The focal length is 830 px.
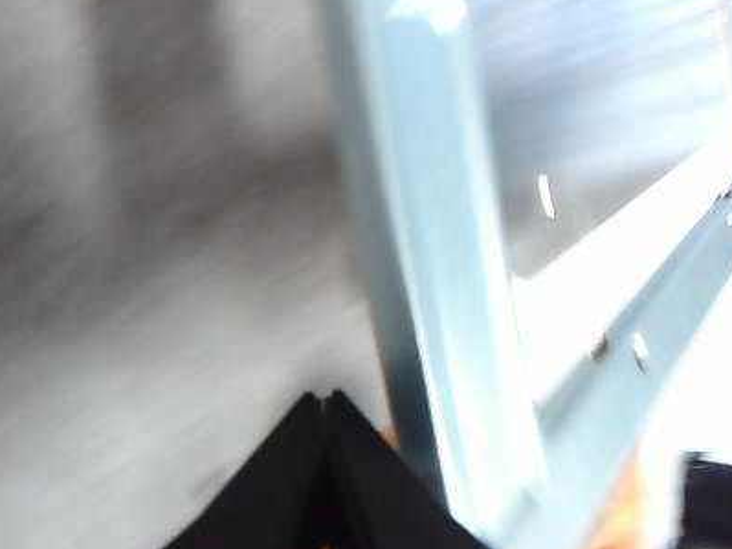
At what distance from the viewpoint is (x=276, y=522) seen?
8.7 cm

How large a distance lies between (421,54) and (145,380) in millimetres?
81

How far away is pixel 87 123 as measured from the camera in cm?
13.1

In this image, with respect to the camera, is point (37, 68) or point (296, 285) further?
point (296, 285)

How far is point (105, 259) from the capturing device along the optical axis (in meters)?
0.14

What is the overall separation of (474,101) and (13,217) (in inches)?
3.97

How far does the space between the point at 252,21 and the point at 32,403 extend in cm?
8.5

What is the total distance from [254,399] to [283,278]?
0.03m

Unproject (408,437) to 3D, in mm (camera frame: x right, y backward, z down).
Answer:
(7, -143, 27)

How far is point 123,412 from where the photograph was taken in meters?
0.14

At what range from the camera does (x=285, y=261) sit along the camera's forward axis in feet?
0.59

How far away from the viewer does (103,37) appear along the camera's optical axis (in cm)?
13.2

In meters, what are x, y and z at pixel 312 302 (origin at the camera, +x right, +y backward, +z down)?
(-0.012, -0.190, 0.006)

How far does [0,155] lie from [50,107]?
0.01m

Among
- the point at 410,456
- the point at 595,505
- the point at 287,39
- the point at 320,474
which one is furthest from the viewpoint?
the point at 595,505

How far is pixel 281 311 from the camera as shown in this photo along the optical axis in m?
0.18

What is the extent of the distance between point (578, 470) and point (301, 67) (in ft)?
0.36

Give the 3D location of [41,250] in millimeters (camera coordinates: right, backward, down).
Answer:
(-50, -126, -4)

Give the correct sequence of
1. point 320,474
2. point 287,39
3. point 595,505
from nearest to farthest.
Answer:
point 320,474
point 287,39
point 595,505

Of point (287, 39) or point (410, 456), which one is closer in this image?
point (410, 456)

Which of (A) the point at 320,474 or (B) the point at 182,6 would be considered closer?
(A) the point at 320,474

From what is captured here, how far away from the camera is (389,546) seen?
0.264 feet

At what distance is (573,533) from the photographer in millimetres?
184
